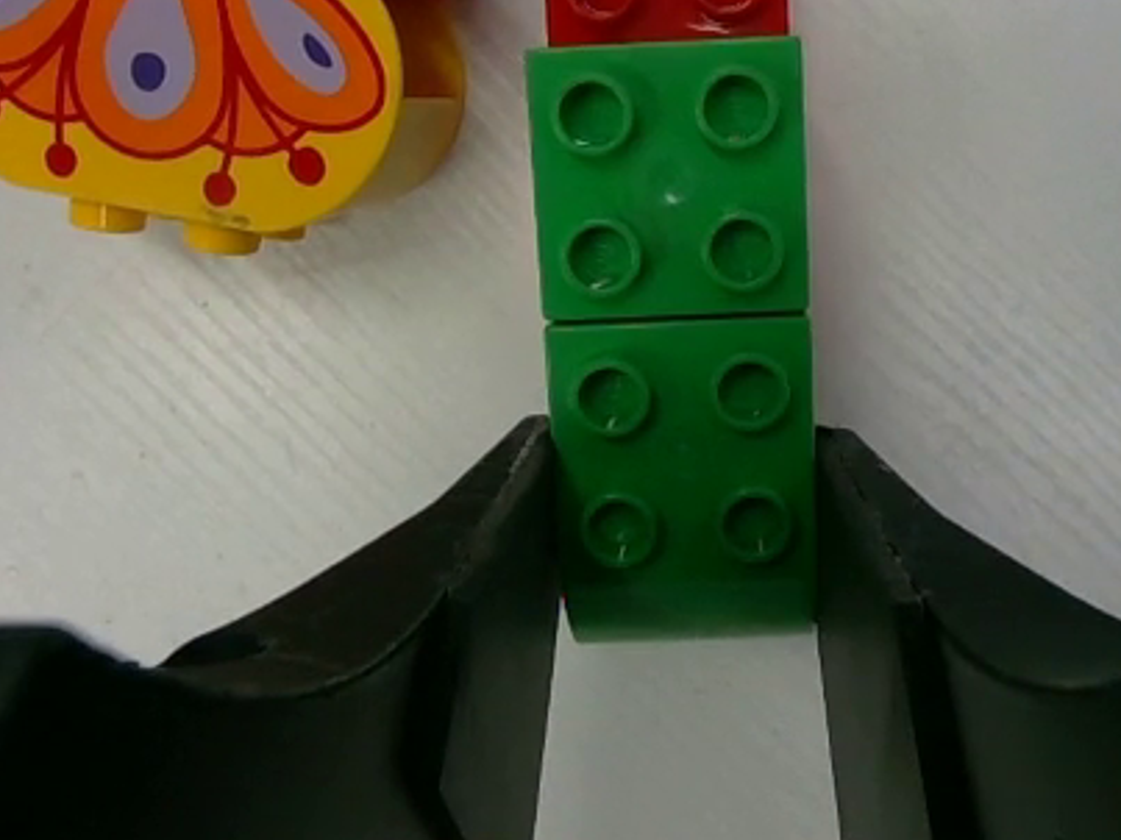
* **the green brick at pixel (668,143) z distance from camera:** 124 mm.
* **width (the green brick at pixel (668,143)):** 31 mm.
